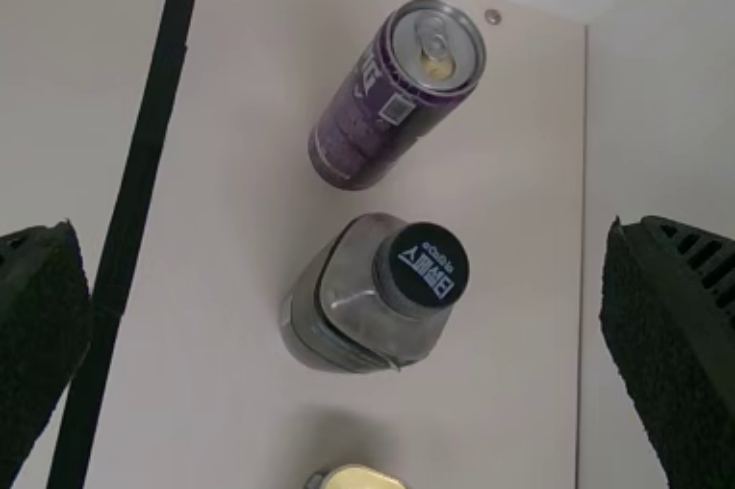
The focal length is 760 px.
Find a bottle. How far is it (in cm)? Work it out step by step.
Position in the image: (360, 303)
Edges: (313, 261), (441, 331)
Size in pixels = √((441 − 313)² + (331 − 261)²) = 146 px
True size ≈ 7.2 cm
Distance = focal length × true size ÷ size in pixels = 760 × 7.2 ÷ 146 = 37.5 cm
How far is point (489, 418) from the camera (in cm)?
48.8
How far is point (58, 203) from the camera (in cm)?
43.5
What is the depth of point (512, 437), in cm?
49.0
